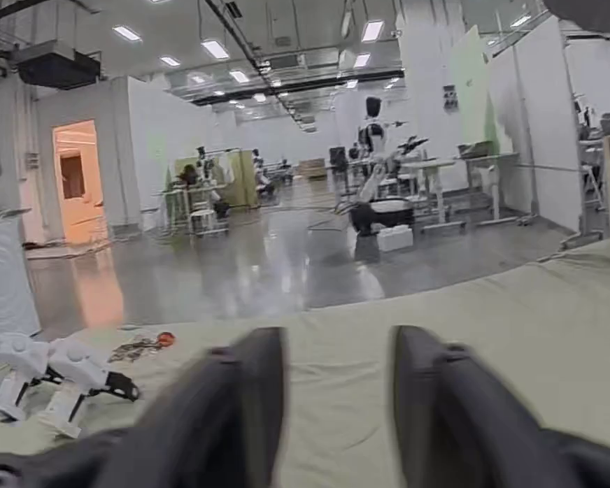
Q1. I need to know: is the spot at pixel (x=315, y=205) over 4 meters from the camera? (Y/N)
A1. Y

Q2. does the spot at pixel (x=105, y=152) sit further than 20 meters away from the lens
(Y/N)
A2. N

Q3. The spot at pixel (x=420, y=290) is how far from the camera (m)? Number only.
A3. 2.60

